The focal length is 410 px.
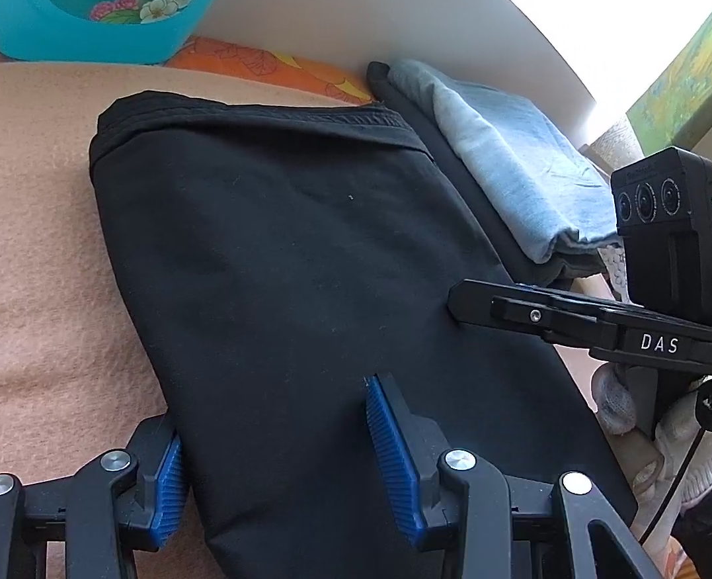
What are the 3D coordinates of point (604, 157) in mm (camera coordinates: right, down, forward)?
(676, -336, 905)

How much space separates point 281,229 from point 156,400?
7.2 cm

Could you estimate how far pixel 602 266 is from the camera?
40.9 cm

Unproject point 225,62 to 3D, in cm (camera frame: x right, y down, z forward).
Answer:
(-9.3, -17.3, 26.4)

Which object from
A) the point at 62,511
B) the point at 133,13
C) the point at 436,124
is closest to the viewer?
the point at 62,511

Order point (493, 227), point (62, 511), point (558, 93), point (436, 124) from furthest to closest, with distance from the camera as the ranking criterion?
1. point (558, 93)
2. point (436, 124)
3. point (493, 227)
4. point (62, 511)

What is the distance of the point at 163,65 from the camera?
0.720 ft

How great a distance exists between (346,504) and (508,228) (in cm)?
23.4

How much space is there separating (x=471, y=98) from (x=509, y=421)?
356mm

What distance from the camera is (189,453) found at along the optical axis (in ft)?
0.297

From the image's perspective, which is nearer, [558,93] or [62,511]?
[62,511]

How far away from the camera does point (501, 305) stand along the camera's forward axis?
173mm

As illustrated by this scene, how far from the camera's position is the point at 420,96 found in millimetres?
353

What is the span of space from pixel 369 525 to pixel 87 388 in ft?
0.319

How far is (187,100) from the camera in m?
0.143

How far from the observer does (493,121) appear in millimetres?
392

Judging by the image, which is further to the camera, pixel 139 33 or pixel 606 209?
pixel 606 209

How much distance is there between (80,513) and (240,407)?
0.055 m

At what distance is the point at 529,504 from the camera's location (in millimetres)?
71

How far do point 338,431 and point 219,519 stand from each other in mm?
47

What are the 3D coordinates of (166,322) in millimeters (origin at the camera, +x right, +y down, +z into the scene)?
(-52, 10, 105)

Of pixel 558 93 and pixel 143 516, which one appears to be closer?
pixel 143 516

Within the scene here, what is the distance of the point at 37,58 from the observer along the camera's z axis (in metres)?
0.154
